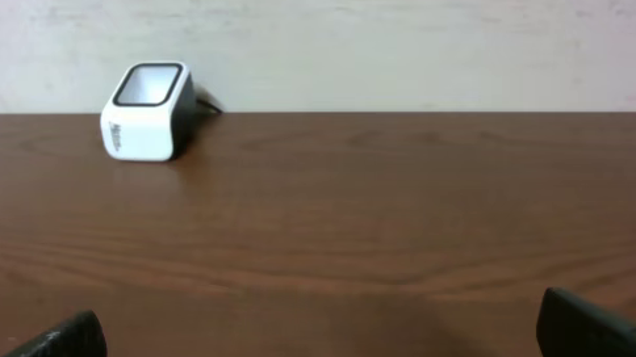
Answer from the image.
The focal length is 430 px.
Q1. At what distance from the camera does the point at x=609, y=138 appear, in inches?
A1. 20.0 in

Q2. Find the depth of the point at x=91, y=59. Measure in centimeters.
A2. 58.9 cm

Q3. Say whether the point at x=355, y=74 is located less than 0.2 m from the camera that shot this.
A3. no

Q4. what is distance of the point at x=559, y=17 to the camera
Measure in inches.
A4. 20.3 in

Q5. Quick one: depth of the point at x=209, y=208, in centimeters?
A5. 41.6 cm

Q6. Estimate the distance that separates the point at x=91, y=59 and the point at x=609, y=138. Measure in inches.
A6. 26.6 in

